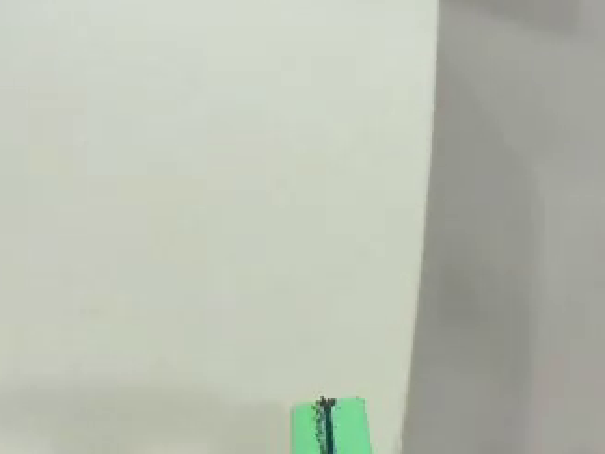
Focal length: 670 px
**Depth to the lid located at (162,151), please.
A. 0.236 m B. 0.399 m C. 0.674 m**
A.

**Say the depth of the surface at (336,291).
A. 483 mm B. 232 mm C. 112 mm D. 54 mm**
B.

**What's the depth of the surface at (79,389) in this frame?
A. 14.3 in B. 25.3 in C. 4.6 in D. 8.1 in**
D.

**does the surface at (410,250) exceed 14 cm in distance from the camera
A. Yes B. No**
A.

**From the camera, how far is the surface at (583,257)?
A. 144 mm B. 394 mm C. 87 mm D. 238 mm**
B.

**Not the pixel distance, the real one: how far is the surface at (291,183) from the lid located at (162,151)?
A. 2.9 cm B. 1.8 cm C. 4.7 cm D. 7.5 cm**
C.

